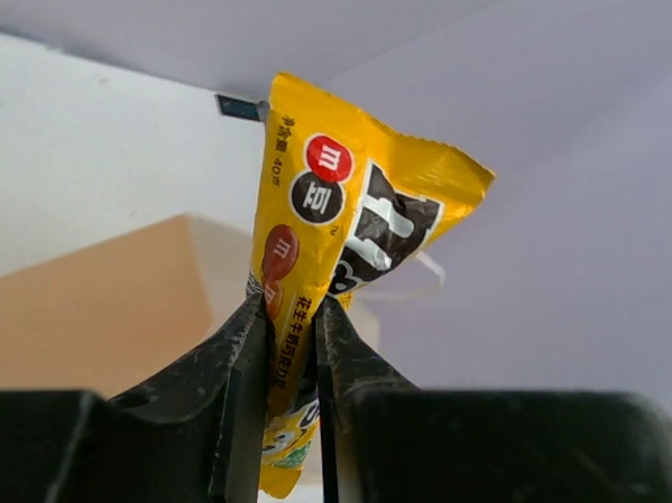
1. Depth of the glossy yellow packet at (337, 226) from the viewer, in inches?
I'd estimate 4.6 in.
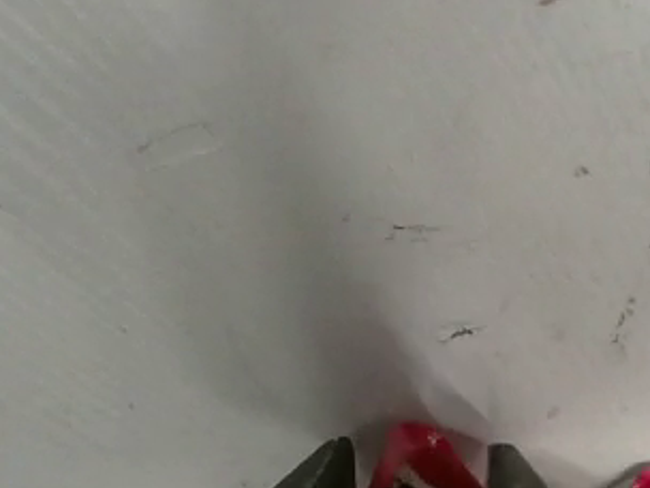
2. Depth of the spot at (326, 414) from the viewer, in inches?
I'd estimate 5.7 in.
